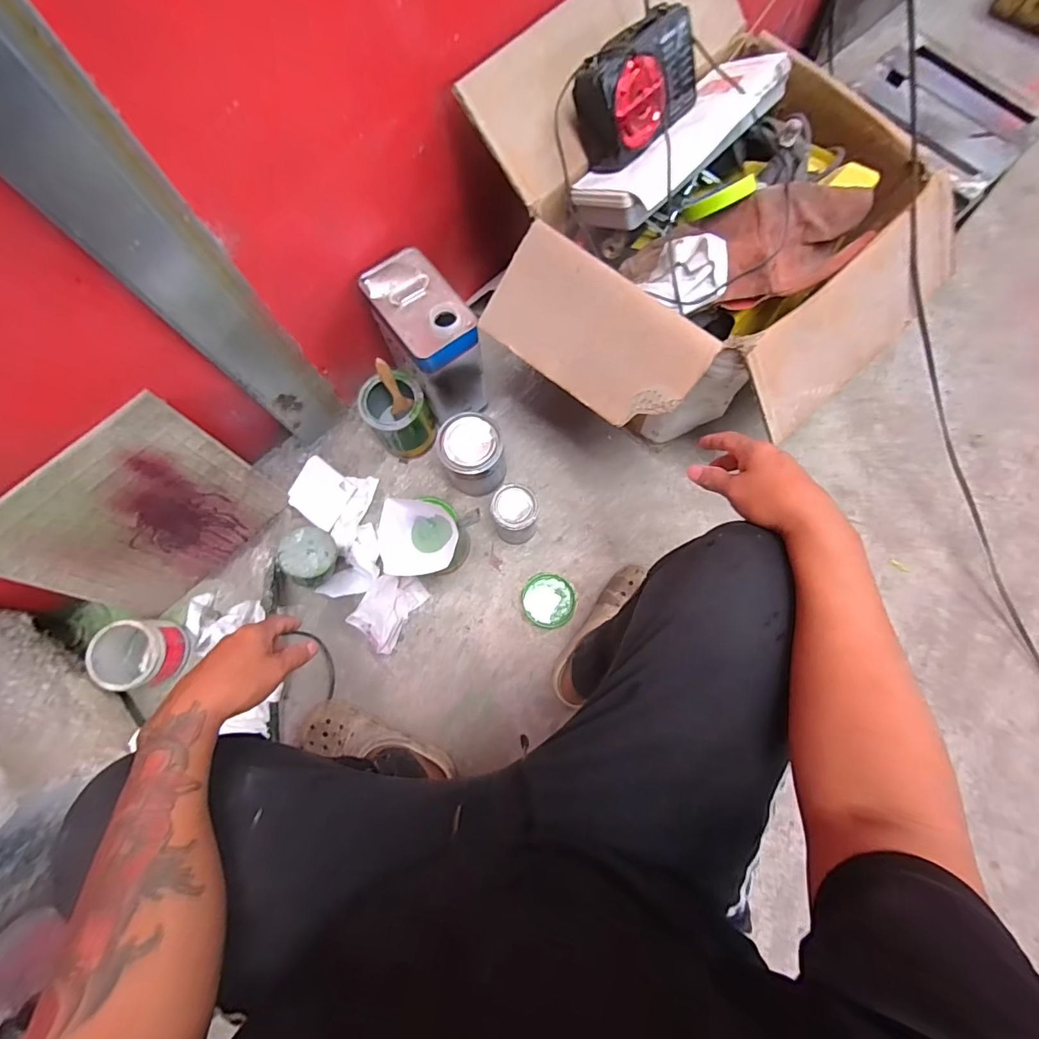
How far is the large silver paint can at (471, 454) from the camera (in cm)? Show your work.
Edges: (473, 412), (473, 496)
Actual span ≈ 14.3 cm
Span in pixels = 496 − 412 = 84 px
Focal length ≈ 470 px
Distance from the camera = focal length × actual span / span in pixels = 470 × 14.3 / 84 = 80.0 cm
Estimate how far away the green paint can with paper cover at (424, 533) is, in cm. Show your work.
Edges: (376, 533), (462, 533)
Actual span ≈ 13.8 cm
Span in pixels = 462 − 376 = 86 px
Distance from the camera = focal length × actual span / span in pixels = 470 × 13.8 / 86 = 75.4 cm
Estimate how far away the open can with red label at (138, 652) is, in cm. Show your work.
Edges: (84, 667), (191, 640)
Actual span ≈ 17.7 cm
Span in pixels = √((191 − 84)² + (667 − 640)²) = 110 px
Distance from the camera = focal length × actual span / span in pixels = 470 × 17.7 / 110 = 75.6 cm
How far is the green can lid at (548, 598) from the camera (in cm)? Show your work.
Edges: (548, 573), (548, 630)
Actual span ≈ 9.9 cm
Span in pixels = 630 − 573 = 57 px
Distance from the camera = focal length × actual span / span in pixels = 470 × 9.9 / 57 = 81.6 cm
